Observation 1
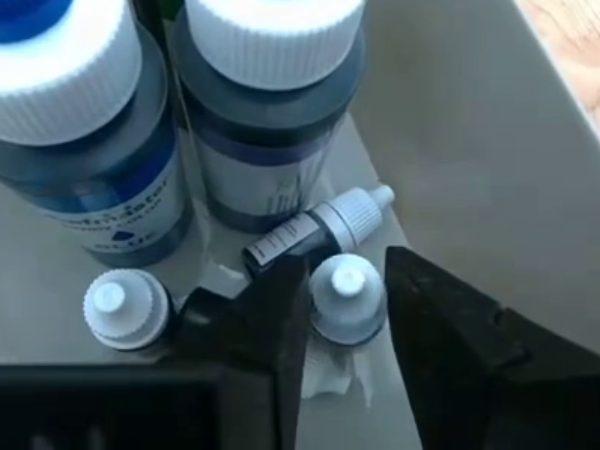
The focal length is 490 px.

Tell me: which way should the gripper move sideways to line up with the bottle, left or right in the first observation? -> Left
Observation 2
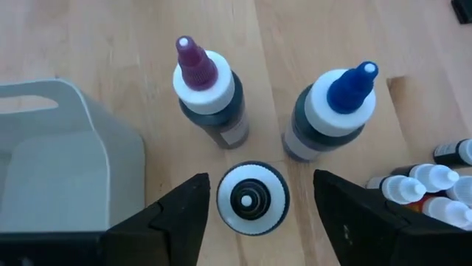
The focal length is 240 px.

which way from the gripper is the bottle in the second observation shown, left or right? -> Right
